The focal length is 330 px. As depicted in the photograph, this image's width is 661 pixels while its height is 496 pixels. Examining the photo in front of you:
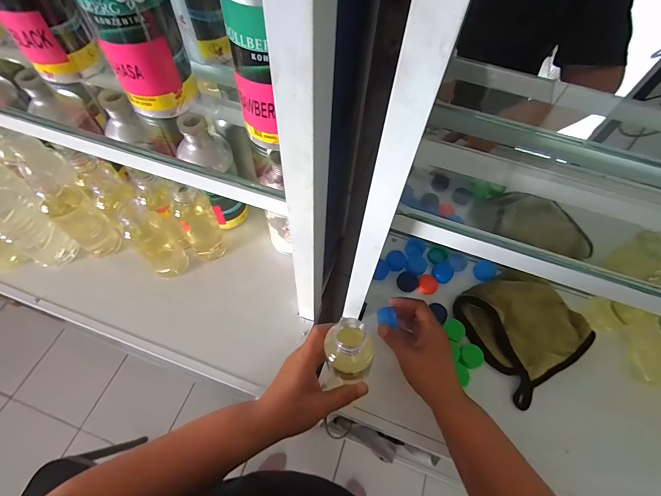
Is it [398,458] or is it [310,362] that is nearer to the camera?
[310,362]

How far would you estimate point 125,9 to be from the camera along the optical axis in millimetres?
269

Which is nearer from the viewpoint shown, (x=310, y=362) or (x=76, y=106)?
(x=310, y=362)

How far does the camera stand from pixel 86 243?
504 millimetres

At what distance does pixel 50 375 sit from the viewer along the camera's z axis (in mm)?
1161

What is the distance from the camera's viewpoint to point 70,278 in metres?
0.517

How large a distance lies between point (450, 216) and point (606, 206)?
424 mm

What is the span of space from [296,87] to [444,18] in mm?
73

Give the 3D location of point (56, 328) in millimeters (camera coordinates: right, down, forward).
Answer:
(-1007, 295, 1210)

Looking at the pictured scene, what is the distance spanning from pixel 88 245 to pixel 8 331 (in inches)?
43.58

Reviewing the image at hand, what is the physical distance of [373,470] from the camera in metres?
1.092

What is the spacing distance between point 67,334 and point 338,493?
126.1 cm

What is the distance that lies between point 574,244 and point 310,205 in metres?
0.492

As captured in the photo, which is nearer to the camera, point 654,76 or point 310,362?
point 310,362

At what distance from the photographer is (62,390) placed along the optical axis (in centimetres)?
118.1

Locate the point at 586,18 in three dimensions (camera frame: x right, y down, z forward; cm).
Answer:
(46.3, -41.6, 59.6)

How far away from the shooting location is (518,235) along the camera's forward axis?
0.561 m

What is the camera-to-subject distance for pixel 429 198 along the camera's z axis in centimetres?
58.5

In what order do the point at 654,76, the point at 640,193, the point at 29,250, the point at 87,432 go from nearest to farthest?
the point at 29,250, the point at 640,193, the point at 654,76, the point at 87,432

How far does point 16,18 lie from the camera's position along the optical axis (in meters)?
0.315

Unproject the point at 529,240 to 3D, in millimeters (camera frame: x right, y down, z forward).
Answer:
(334, -13, 553)

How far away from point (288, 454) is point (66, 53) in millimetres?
1145

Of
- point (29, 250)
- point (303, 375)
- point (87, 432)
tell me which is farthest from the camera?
point (87, 432)
